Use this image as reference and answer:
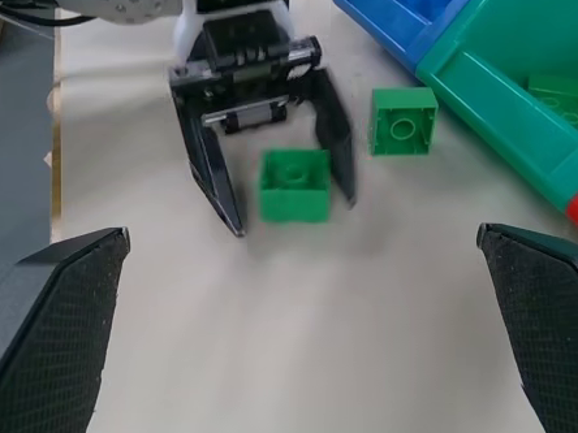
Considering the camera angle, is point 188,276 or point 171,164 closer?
point 188,276

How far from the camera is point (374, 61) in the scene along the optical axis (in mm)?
363

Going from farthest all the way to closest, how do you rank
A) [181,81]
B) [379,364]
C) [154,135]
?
1. [154,135]
2. [181,81]
3. [379,364]

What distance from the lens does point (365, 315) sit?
8.60 inches

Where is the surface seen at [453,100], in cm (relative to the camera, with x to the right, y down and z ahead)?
(8.8, -6.3, 27.6)

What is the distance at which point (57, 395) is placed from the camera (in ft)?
0.228

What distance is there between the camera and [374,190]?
0.271 meters

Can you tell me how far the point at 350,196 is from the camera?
0.841 ft

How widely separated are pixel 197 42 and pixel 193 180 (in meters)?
0.073

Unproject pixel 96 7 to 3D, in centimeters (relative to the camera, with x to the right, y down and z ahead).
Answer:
(-11.3, -12.3, 29.5)

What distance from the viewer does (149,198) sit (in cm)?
27.4

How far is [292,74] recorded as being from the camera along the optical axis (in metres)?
0.265

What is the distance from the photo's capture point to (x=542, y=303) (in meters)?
0.082

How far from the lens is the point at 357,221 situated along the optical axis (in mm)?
256

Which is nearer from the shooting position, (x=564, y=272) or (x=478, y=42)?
(x=564, y=272)

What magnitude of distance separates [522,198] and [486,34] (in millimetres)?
95

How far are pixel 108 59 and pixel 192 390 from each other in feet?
0.921

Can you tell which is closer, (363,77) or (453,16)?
(453,16)

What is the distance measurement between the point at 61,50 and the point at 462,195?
0.320 metres

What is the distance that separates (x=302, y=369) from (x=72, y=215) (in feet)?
0.483

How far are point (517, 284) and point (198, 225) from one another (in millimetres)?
188

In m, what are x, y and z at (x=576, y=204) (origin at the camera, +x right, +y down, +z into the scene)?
(0.122, -0.005, 0.219)

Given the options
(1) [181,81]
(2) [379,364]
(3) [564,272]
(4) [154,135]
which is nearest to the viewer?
(3) [564,272]
